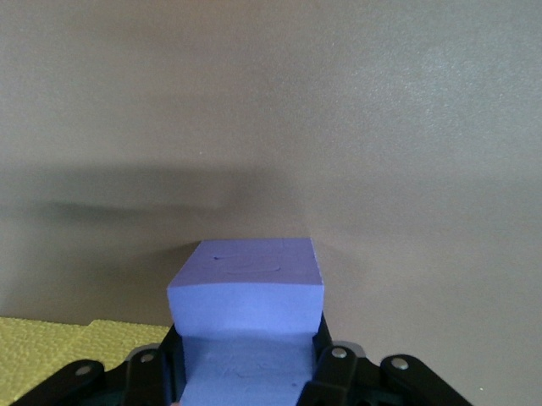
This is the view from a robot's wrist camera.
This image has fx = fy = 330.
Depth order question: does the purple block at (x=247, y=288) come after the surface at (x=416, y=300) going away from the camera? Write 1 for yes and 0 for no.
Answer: 0
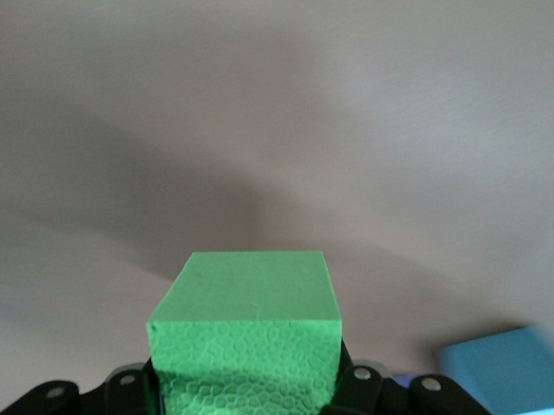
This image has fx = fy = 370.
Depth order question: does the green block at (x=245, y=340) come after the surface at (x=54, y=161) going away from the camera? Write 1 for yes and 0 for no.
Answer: 0
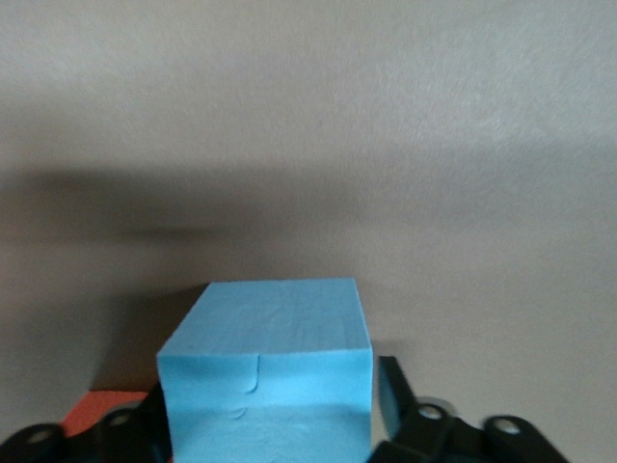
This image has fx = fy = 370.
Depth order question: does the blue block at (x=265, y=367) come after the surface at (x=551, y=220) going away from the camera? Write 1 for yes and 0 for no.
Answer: 0
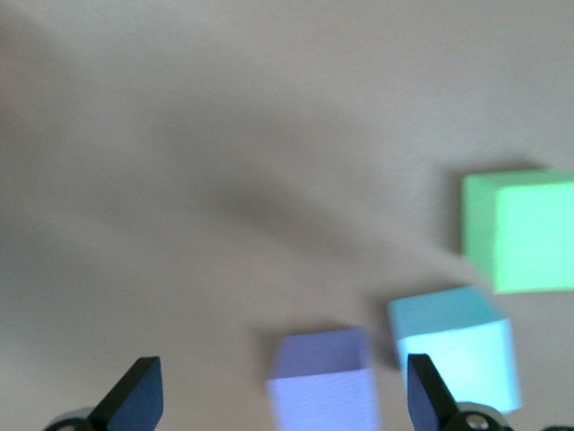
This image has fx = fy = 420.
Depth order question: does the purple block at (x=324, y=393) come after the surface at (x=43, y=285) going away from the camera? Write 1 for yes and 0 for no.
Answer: 0
